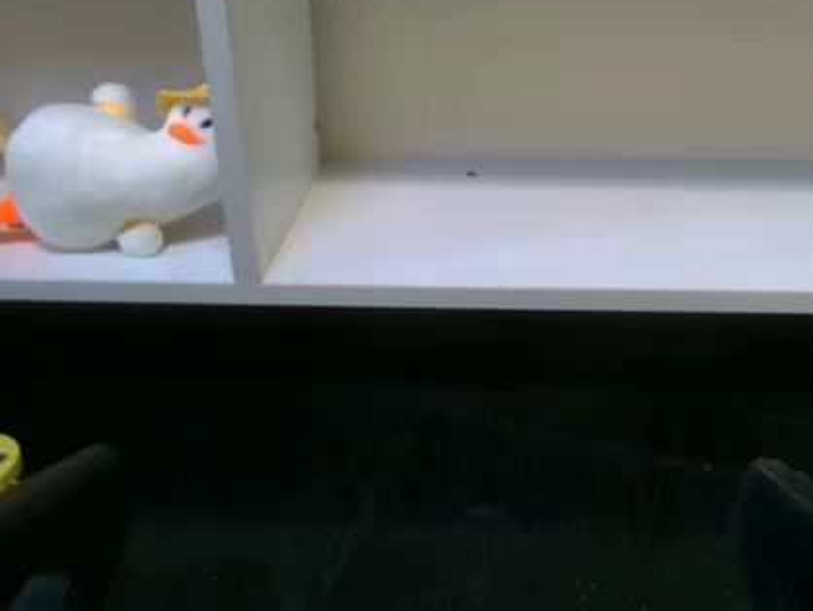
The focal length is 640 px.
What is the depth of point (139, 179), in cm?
30.3
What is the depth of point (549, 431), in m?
0.34
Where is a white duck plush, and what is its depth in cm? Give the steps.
Position in the image: (109, 179)
Edge pixels: (64, 250), (67, 104)
Apparent size = √((67 − 64)² + (250 − 104)²) = 146 px
True size ≈ 7.3 cm
Depth = focal length × true size / apparent size = 640 × 7.3 / 146 = 32.0 cm
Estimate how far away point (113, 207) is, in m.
0.31
